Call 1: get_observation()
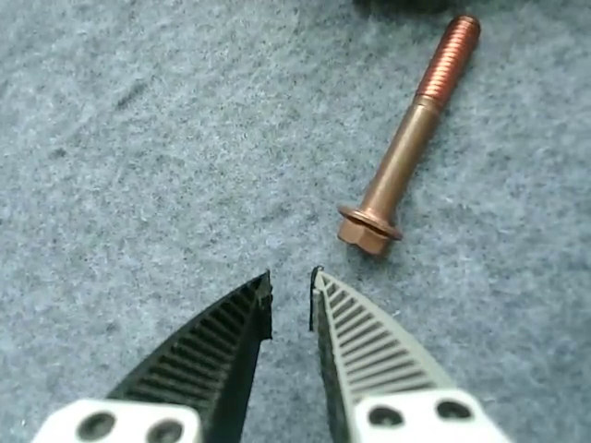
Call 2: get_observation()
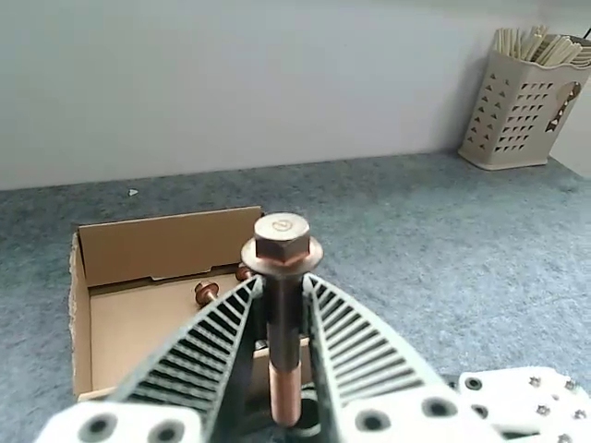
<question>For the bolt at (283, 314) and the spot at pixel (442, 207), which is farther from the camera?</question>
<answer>The spot at pixel (442, 207) is deeper.</answer>
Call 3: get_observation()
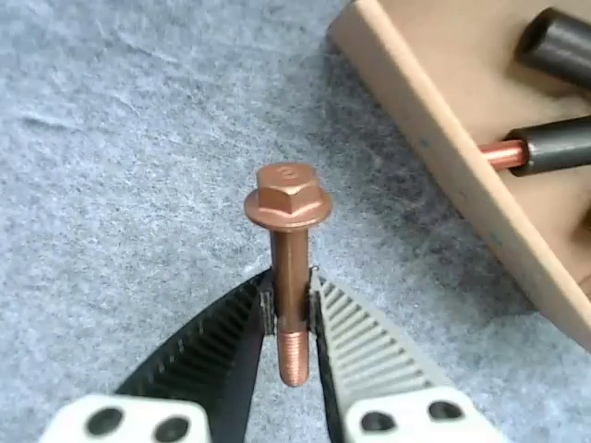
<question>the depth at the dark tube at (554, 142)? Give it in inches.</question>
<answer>5.6 inches.</answer>
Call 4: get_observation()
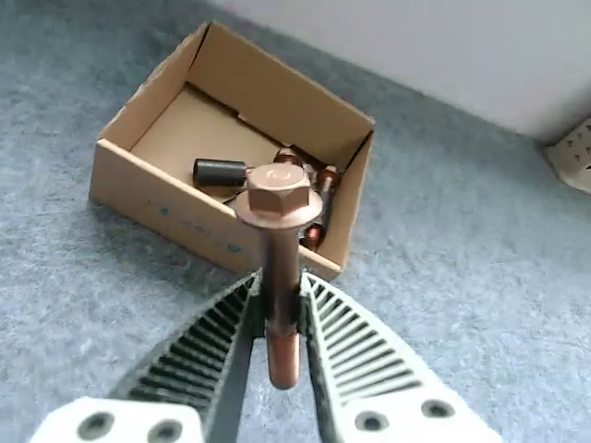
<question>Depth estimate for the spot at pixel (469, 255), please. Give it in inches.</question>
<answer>I'd estimate 15.4 inches.</answer>
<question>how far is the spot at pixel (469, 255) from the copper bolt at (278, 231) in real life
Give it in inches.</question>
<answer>It's about 13.3 inches.</answer>
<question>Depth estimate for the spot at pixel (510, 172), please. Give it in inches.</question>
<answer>20.5 inches from the camera.</answer>
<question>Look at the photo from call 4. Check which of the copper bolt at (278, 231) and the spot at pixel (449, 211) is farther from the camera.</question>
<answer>Probably the spot at pixel (449, 211).</answer>
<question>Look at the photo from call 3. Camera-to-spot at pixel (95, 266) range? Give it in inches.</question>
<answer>That's 6.5 inches.</answer>
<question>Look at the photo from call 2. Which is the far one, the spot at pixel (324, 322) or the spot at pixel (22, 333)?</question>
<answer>I think the spot at pixel (22, 333).</answer>
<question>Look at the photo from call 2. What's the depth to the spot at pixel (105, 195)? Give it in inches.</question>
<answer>17.6 inches, roughly.</answer>
